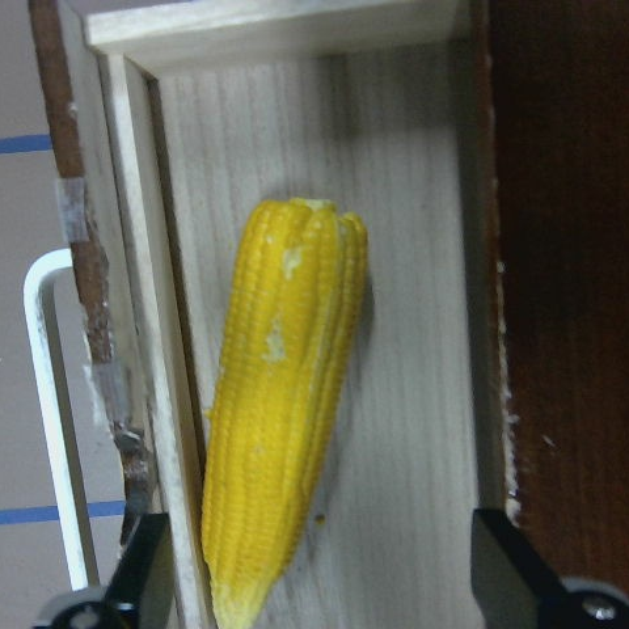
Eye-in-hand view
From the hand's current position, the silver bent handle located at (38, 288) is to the left.
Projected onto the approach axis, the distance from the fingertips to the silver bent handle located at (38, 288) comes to 3.7 in.
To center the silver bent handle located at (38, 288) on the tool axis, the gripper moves 4.3 in left and 2.3 in up.
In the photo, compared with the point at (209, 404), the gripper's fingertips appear lower.
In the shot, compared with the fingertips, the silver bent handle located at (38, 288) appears higher.
